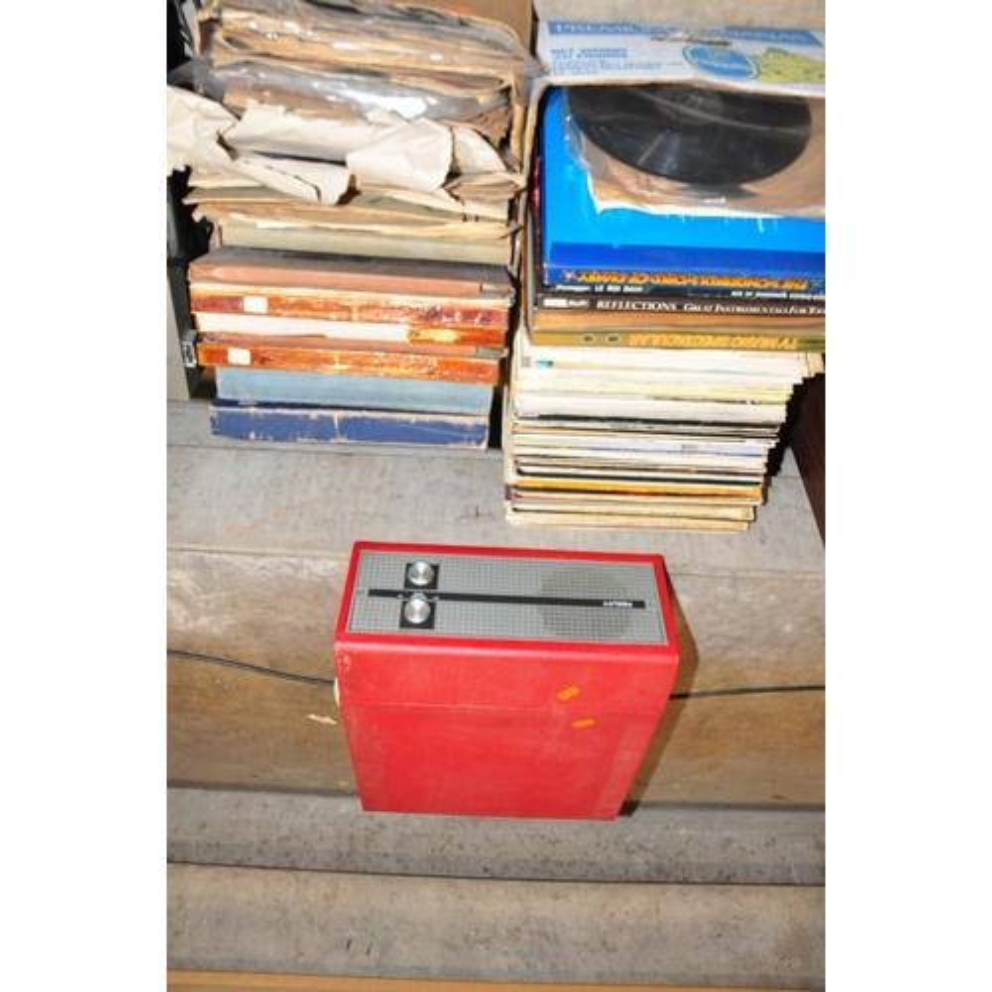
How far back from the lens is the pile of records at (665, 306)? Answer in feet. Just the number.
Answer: 5.0
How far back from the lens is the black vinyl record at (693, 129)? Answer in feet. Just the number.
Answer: 5.1
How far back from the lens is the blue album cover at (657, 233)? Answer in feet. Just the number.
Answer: 4.9
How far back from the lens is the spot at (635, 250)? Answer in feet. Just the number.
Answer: 4.9
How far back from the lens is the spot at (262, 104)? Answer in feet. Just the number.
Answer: 4.9
